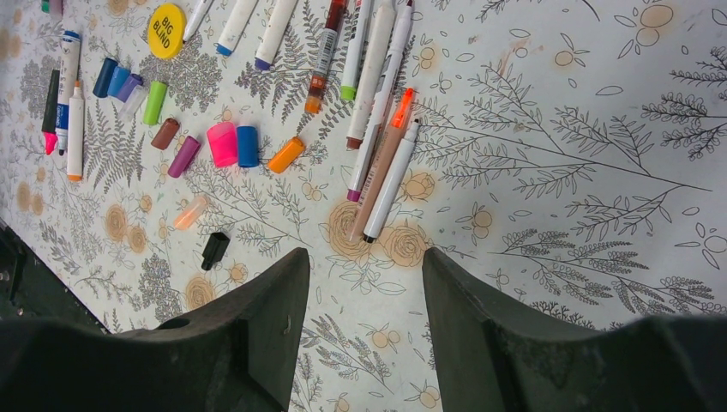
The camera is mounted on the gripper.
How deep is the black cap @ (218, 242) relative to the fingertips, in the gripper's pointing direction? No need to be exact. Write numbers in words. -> ninety-five millimetres
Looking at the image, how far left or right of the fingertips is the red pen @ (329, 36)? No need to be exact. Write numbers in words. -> twenty-six millimetres to the left
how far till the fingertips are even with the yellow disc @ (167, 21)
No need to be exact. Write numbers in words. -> two hundred seventy-one millimetres
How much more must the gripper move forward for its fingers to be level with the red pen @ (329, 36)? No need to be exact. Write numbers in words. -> one hundred seventy-six millimetres
